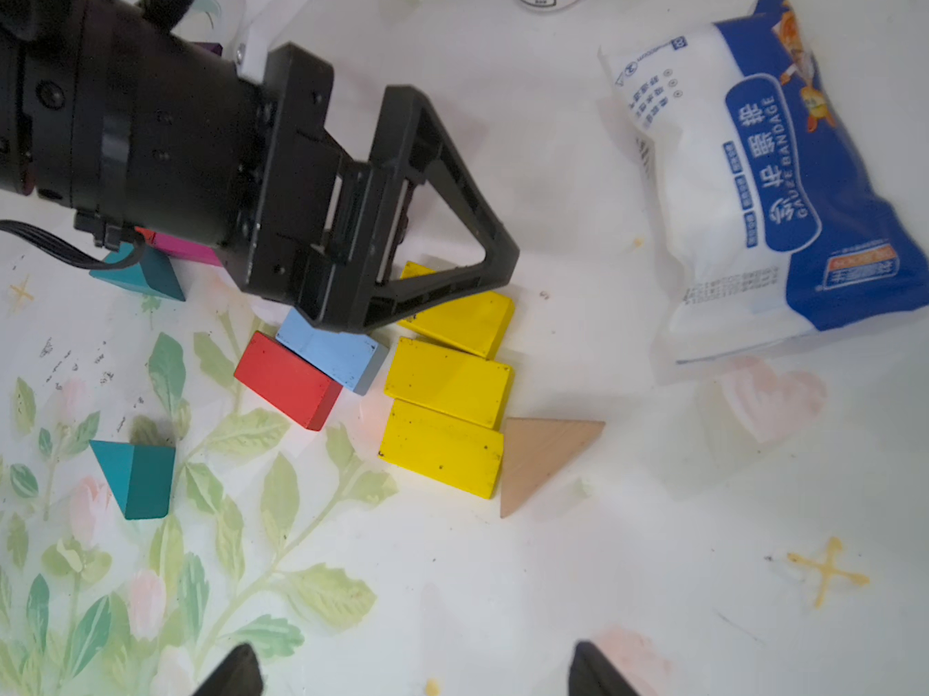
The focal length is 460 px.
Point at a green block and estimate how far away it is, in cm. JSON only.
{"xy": [137, 468], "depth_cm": 27.4}
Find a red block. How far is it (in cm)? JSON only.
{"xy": [275, 370], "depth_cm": 26.6}
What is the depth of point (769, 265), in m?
0.181
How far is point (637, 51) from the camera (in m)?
0.205
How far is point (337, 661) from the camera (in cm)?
24.4
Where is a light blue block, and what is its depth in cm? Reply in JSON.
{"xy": [348, 356], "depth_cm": 25.1}
